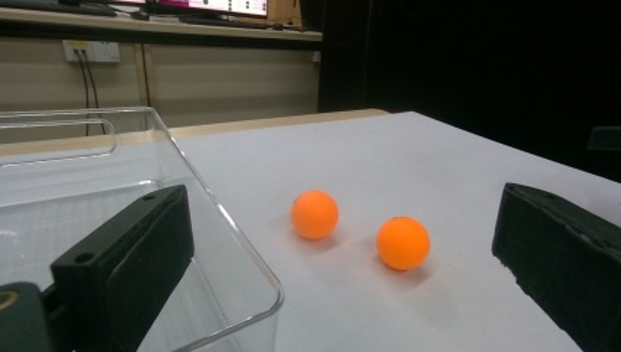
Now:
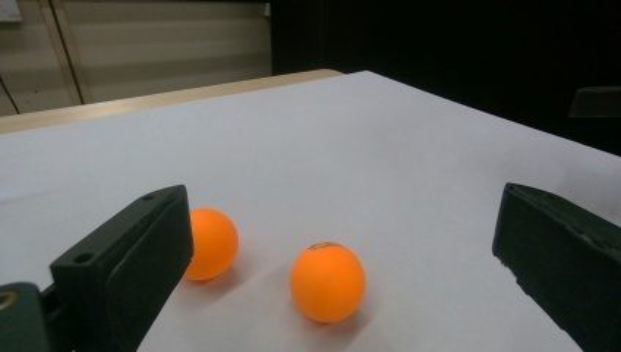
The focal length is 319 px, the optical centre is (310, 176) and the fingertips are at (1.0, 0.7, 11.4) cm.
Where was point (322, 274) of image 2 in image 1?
[400, 234]
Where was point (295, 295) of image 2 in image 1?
[380, 250]
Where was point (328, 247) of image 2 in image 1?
[404, 218]
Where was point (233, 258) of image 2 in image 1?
[334, 226]
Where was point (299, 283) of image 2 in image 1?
[385, 239]
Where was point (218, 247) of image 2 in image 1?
[327, 215]
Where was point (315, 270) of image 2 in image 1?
[396, 232]
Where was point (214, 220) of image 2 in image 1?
[323, 198]
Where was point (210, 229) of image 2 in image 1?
[321, 204]
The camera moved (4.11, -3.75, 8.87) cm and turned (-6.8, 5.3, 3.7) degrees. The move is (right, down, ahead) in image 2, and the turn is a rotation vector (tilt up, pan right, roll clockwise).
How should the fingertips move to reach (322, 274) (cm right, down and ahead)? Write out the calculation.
Match in image 1: (400, 234)
Lens distortion: small
With the camera's turn undone = (400, 234) rotated by (6.8, -5.3, -3.7) degrees = (370, 190)
Parallax in y = 190 - 274 = -84 px
Pixels from centre = 190 - 176 = 14 px
Depth = (focal length · move down - pixels from centre · move ahead) / parallax = (319 · (-3.75) - 14 · 8.87) / (-84) = (-1196.25 - 124.18) / (-84) = -1320.43 / (-84) = 15.7 cm
Right of the camera = (x - centre x) · depth / focal length = (322 - 310) · 15.7 / 319 = 0.6 cm
Down from the camera = (y - centre y) · depth / focal length = (274 - 176) · 15.7 / 319 = 4.8 cm
From the fingertips = (right, down, depth) - fingertips = (0.6, 4.8, 15.7) - (1.0, 0.7, 11.4) = (-0.4, 4.1, 4.3) cm
Between the fingers? no
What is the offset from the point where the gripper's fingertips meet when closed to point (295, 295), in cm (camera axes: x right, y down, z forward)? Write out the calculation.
Match in image 1: (380, 250)
Lens distortion: small
With the camera's turn undone = (380, 250) rotated by (6.8, -5.3, -3.7) degrees = (352, 207)
Parallax in y = 207 - 295 = -88 px
Pixels from centre = 207 - 176 = 31 px
Depth = (focal length · move down - pixels from centre · move ahead) / parallax = (319 · (-3.75) - 31 · 8.87) / (-88) = (-1196.25 - 274.97) / (-88) = -1471.22 / (-88) = 16.7 cm
Right of the camera = (x - centre x) · depth / focal length = (295 - 310) · 16.7 / 319 = -0.8 cm
Down from the camera = (y - centre y) · depth / focal length = (295 - 176) · 16.7 / 319 = 6.2 cm
From the fingertips = (right, down, depth) - fingertips = (-0.8, 6.2, 16.7) - (1.0, 0.7, 11.4) = (-1.8, 5.5, 5.3) cm
Between the fingers? no
